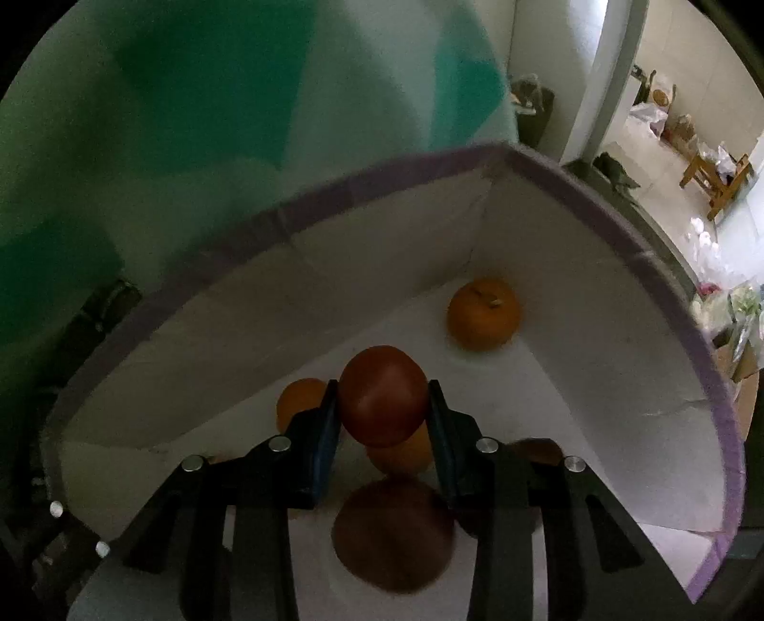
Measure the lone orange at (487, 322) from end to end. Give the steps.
True span ≈ 4.5 cm
Edges: (464, 285), (502, 345)
Span in pixels = sqrt((502 - 464)^2 + (345 - 285)^2) = 71 px
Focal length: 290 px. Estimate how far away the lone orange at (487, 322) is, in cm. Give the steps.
Distance from the camera = focal length * true span / span in pixels = 290 * 4.5 / 71 = 18.4 cm
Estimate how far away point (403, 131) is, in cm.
9.2
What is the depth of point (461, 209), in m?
0.143
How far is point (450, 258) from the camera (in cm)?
18.5
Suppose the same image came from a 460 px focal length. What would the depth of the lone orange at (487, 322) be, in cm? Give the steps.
Distance from the camera = focal length * true span / span in pixels = 460 * 4.5 / 71 = 29.2 cm
